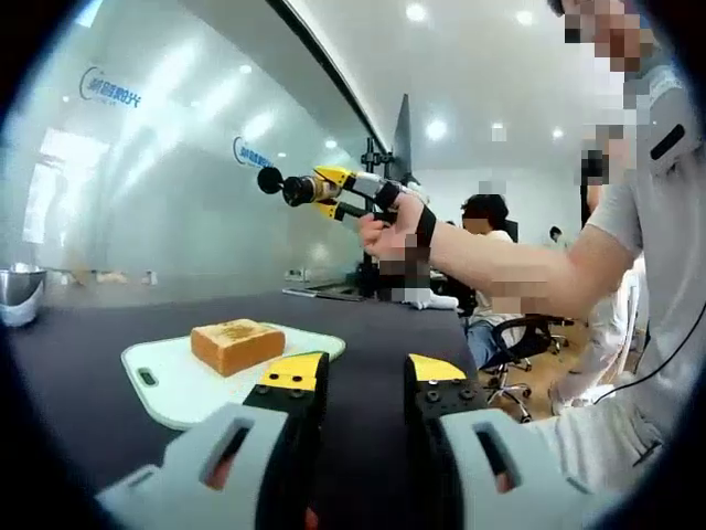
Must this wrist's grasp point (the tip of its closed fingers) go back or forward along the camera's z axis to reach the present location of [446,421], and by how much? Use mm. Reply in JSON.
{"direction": "back", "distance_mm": 71}

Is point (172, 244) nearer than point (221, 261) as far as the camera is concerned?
Yes

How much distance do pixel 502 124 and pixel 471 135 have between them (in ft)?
1.440

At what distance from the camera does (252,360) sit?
0.742 feet

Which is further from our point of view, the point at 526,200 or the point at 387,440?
the point at 526,200

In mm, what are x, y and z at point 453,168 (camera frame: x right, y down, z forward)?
(1425, -1308, 3149)

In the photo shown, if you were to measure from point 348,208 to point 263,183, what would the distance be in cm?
13.3

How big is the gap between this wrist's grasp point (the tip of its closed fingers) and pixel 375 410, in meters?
0.093

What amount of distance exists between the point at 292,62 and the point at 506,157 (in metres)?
2.843

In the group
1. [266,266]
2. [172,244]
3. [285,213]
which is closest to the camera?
[172,244]

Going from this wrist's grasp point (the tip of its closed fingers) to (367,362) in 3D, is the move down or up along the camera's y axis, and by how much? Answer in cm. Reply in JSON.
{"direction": "down", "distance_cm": 8.6}

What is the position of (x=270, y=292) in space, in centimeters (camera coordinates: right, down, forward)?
(-36.7, 15.3, 90.3)

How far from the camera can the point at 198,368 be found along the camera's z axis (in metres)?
0.188

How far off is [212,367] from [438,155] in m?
3.297

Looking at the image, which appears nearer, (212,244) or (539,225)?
(212,244)

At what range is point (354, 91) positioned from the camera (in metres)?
1.648

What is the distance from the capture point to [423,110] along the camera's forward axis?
1980 millimetres

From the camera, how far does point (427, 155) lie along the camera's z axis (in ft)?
9.597

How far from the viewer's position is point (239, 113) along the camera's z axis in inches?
27.28

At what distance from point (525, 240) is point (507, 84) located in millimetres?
2262

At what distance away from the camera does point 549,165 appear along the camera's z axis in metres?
2.291

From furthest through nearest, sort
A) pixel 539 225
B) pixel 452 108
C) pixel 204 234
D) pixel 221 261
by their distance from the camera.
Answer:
pixel 539 225
pixel 452 108
pixel 221 261
pixel 204 234

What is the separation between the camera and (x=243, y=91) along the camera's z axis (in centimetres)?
67.7

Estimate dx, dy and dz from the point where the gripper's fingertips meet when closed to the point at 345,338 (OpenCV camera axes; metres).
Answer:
(-0.021, 0.088, 0.244)

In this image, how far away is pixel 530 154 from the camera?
2228 millimetres

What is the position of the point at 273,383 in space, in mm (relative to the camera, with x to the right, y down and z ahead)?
(-32, 48, 73)

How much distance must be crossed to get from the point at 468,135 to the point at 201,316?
9.561ft
